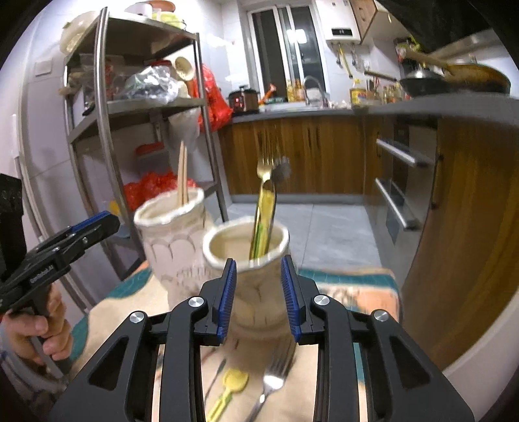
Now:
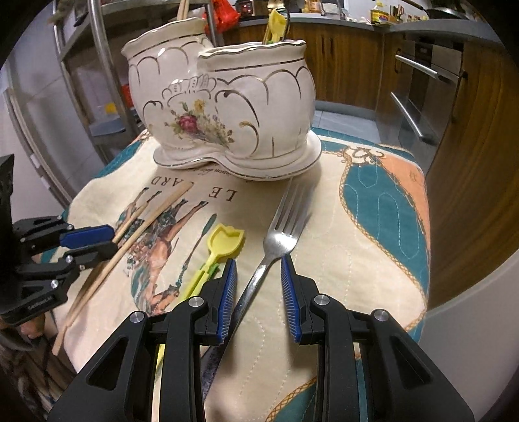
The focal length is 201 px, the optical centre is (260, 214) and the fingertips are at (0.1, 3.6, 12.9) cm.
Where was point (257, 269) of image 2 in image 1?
[259, 397]
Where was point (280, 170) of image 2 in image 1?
[271, 333]
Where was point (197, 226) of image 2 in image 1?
[212, 368]
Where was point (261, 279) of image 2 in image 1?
[262, 403]
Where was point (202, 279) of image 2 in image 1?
[220, 406]
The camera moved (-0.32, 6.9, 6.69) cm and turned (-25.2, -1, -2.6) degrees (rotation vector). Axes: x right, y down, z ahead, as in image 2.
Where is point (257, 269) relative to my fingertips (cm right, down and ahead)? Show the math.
In image 1: (259, 397)
Lens distortion: too large to triangulate
Depth by eye ≈ 13.0 cm
Right of the camera = (x - centre x) × depth / focal length = (257 - 260) × 13.0 / 201 = -0.2 cm
Down from the camera = (y - centre y) × depth / focal length = (269 - 214) × 13.0 / 201 = 3.6 cm
Offset = (right, down, depth) - fingertips = (-0.2, 3.6, 13.0) - (0.1, 3.6, 12.9) = (-0.3, 0.0, 0.1) cm
If I closed now, would that point be between the fingertips? yes
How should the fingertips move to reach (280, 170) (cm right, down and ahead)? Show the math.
In image 1: (271, 333)
Lens distortion: too large to triangulate
Depth by eye ≈ 15.5 cm
Right of the camera = (x - centre x) × depth / focal length = (280 - 260) × 15.5 / 201 = 1.5 cm
Down from the camera = (y - centre y) × depth / focal length = (170 - 214) × 15.5 / 201 = -3.4 cm
Offset = (right, down, depth) - fingertips = (1.5, -3.4, 15.5) - (0.1, 3.6, 12.9) = (1.4, -7.0, 2.6) cm
If I closed now, would that point be between the fingertips? no
